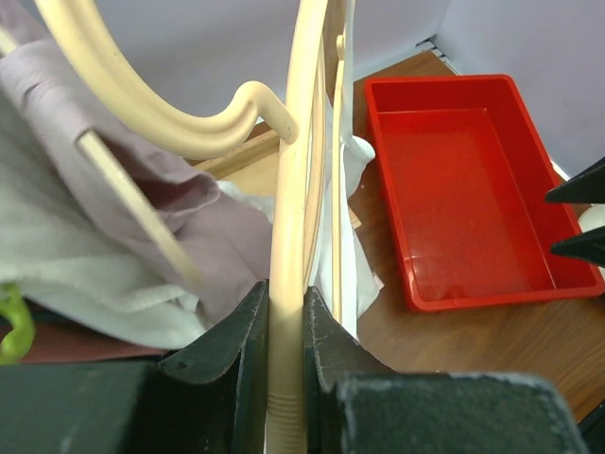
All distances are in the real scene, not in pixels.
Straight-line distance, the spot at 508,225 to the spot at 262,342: 659 mm.
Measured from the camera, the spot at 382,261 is 611 mm away.
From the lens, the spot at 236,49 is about 612 mm away.
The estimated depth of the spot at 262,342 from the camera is 101 mm.
